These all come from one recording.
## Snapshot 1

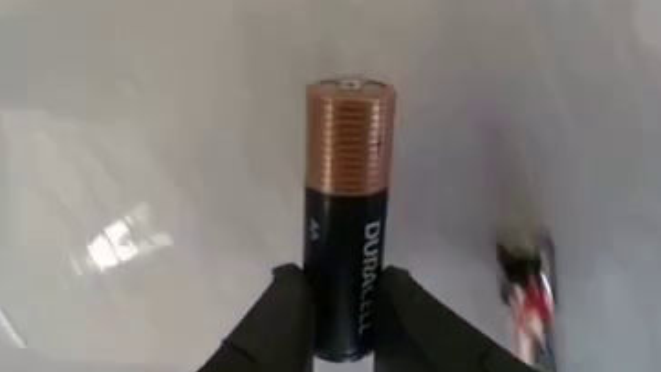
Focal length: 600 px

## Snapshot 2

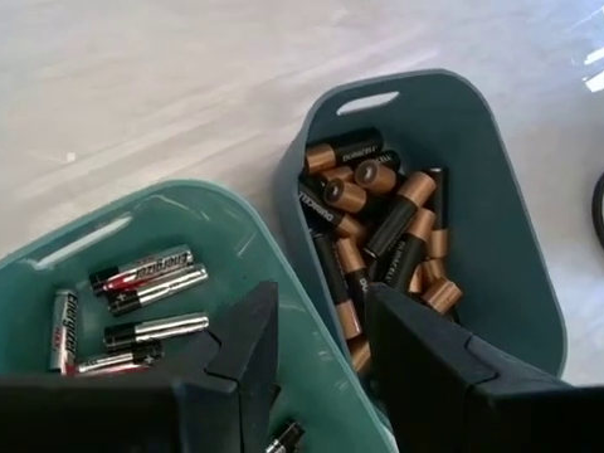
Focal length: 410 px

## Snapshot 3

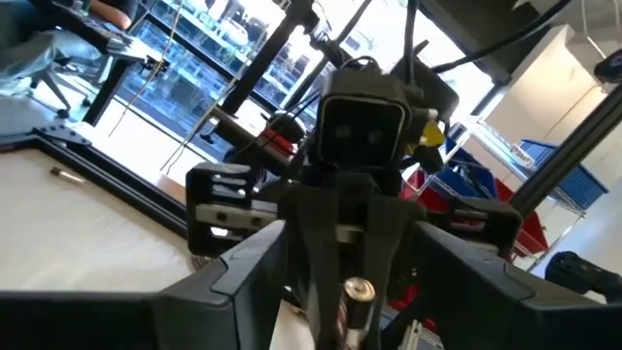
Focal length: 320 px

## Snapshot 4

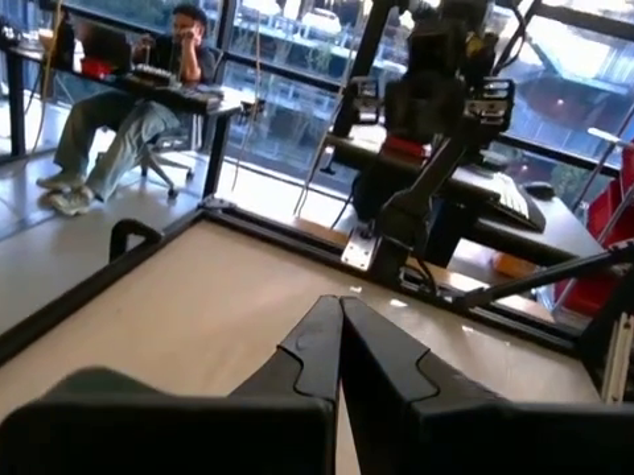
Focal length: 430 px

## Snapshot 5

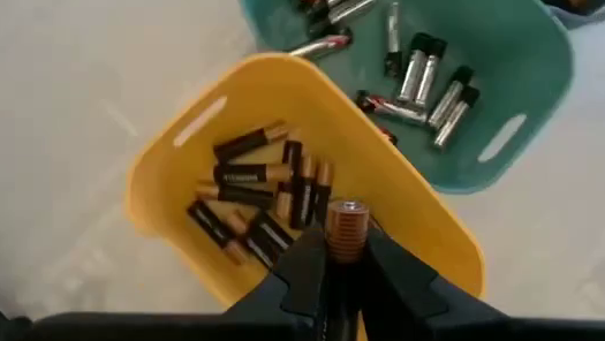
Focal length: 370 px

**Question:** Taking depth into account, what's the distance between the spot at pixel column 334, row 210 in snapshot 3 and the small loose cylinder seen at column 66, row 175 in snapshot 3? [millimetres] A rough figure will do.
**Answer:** 490 millimetres

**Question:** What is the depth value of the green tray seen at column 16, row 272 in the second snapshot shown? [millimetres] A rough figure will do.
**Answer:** 114 millimetres

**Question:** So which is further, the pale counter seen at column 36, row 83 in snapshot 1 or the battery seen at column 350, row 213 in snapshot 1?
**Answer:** the pale counter

